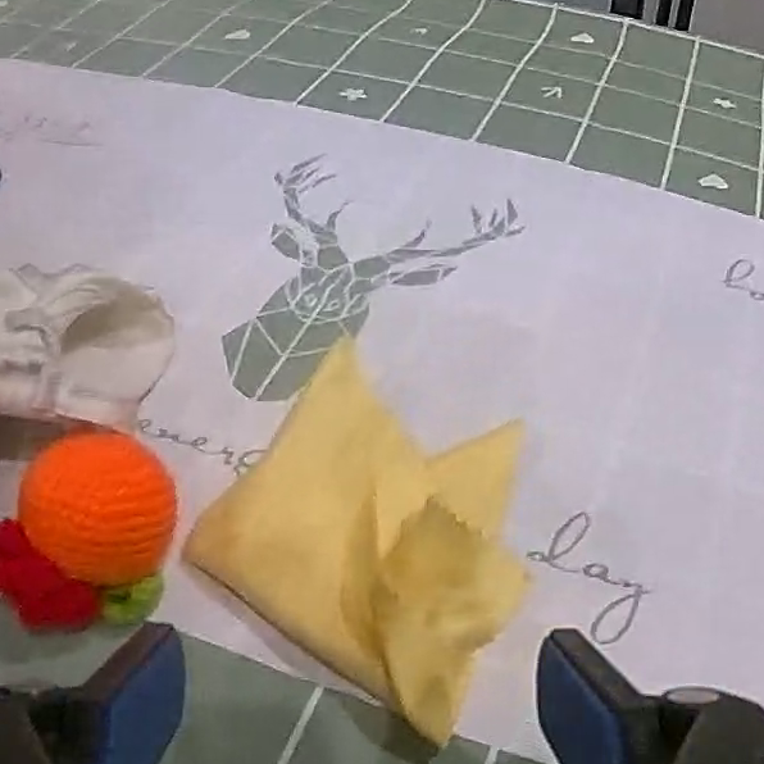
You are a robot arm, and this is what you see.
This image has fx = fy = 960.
The true width of the orange crochet ball is 40 mm.
The real-world distance between the yellow cloth located at (368, 548) and the orange crochet ball located at (98, 506) is approximately 72 mm.
